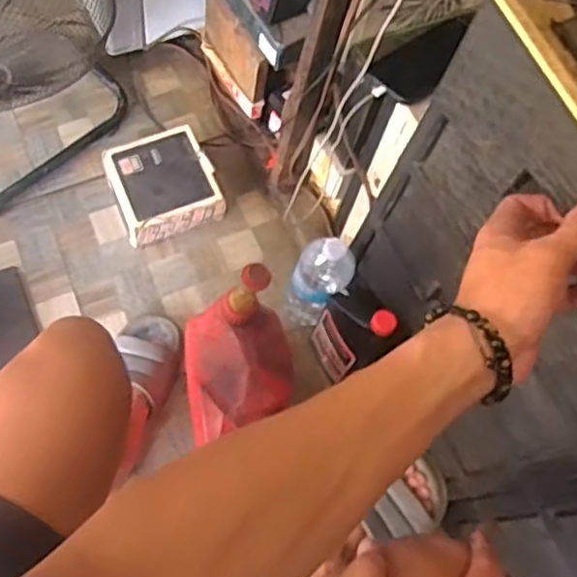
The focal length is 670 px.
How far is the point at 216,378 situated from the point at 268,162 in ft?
1.83

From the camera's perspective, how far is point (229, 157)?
4.183ft

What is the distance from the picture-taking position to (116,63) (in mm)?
1276

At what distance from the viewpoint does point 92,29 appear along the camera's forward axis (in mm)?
1286

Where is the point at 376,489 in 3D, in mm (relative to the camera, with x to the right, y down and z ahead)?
(45, 111, 407)

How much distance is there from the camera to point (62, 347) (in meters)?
0.53

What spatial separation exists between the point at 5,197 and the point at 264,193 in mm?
486

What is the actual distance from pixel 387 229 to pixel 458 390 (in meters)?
0.48

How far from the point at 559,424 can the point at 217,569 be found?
469 mm

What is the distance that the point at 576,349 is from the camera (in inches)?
24.84

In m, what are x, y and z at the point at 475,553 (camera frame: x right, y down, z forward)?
(0.129, 0.188, 0.540)

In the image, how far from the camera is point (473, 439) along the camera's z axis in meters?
0.91

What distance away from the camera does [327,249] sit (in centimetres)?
95.5

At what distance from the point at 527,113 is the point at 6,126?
40.65 inches

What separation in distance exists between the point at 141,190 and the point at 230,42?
0.31m

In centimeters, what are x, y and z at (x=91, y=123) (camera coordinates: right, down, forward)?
(-39.2, -32.9, 125.0)

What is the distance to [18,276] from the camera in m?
1.11

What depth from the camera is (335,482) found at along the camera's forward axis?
389mm
